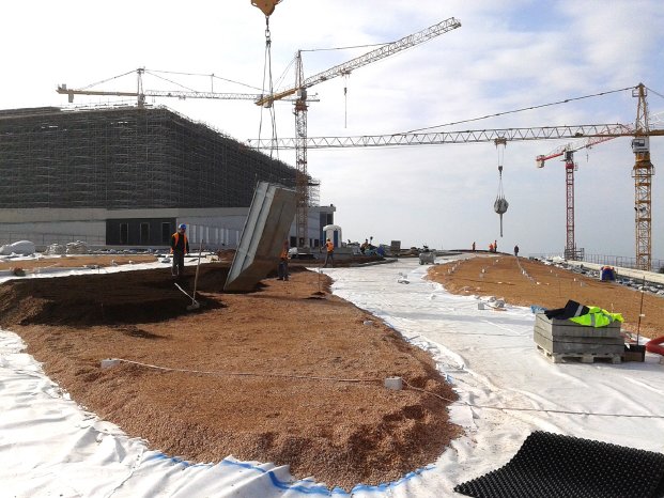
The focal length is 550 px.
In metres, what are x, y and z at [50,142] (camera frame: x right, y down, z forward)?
(-33.08, -12.52, 64.19)

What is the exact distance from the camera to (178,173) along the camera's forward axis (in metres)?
63.8

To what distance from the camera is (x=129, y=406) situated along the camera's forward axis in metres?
5.02

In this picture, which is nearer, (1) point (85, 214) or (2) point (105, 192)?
(1) point (85, 214)

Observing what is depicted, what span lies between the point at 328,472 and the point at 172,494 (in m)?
1.05

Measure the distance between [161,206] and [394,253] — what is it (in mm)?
27549

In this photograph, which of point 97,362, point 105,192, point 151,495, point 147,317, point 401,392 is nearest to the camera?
point 151,495

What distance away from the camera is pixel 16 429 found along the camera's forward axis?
4.60 metres

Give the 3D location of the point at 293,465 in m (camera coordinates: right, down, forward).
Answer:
(-0.27, 1.53, 3.86)

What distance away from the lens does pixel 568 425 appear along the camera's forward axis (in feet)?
16.5

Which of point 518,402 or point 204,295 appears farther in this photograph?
point 204,295

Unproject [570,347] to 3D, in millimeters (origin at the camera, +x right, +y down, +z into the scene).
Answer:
(3201, 1328, 7324)

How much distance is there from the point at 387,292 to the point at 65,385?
1217 cm

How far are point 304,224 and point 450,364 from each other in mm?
68855

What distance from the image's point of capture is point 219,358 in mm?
7176

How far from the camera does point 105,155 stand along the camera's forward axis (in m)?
62.8

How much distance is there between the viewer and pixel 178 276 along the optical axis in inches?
643

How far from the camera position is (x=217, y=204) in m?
74.7

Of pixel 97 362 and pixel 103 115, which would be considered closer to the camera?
pixel 97 362

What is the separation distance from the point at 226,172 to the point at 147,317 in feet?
222

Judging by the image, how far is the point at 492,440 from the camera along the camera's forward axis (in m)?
4.65

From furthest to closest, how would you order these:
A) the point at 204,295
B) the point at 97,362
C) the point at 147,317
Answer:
the point at 204,295 → the point at 147,317 → the point at 97,362

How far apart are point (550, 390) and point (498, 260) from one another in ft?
136
